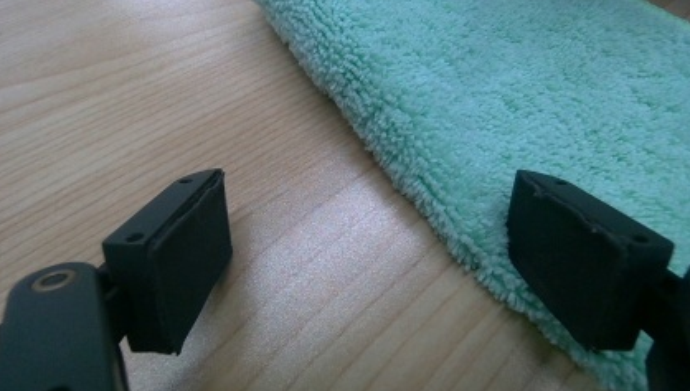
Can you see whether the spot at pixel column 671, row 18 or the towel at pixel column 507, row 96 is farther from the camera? spot at pixel column 671, row 18
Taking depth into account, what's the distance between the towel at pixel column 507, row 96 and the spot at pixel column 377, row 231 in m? 0.059
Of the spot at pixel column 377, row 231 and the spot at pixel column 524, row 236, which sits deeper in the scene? spot at pixel column 377, row 231
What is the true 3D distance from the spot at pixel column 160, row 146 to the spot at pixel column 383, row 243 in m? 0.078
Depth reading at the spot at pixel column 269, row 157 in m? 0.115
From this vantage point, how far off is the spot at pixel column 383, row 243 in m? 0.103
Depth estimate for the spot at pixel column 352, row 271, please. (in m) 0.100
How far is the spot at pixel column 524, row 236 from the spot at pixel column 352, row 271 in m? 0.045
